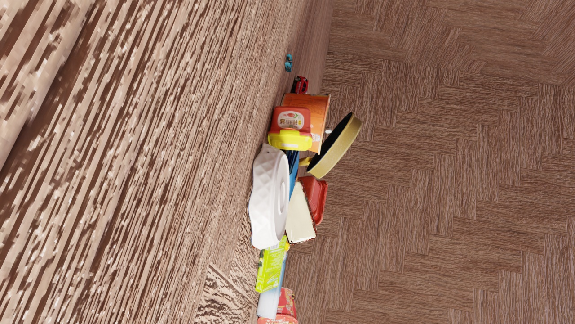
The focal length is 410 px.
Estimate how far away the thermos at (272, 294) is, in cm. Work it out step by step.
Edges: (284, 252), (271, 318)
Physical span parallel to the image plane ≈ 21.5 cm
Apparent span = √((284 - 271)² + (318 - 252)²) = 67 px
Distance = focal length · physical span / apparent span = 410 · 21.5 / 67 = 131.6 cm
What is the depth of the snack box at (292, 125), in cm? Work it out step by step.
Edges: (267, 135), (311, 135)
Physical span parallel to the image plane ≈ 9.3 cm
Apparent span = 311 - 267 = 44 px
Distance = focal length · physical span / apparent span = 410 · 9.3 / 44 = 86.7 cm
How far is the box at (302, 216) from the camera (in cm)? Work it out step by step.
Edges: (297, 181), (310, 240)
Physical span parallel to the image plane ≈ 16.6 cm
Apparent span = √((310 - 297)² + (240 - 181)²) = 60 px
Distance = focal length · physical span / apparent span = 410 · 16.6 / 60 = 113.4 cm
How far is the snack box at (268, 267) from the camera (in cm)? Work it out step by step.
Edges: (283, 234), (273, 288)
Physical span parallel to the image plane ≈ 15.2 cm
Apparent span = √((283 - 273)² + (288 - 234)²) = 55 px
Distance = focal length · physical span / apparent span = 410 · 15.2 / 55 = 113.3 cm
